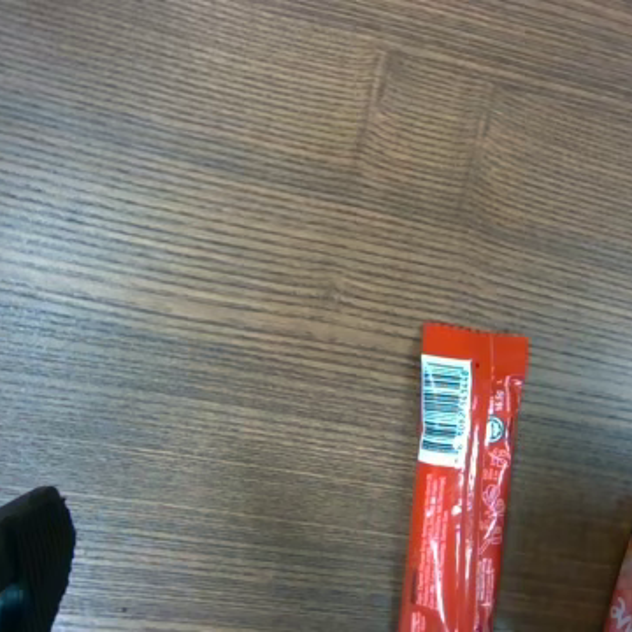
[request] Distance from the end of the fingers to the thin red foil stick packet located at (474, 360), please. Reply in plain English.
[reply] The distance separating the thin red foil stick packet from the fingertips is 9.2cm.
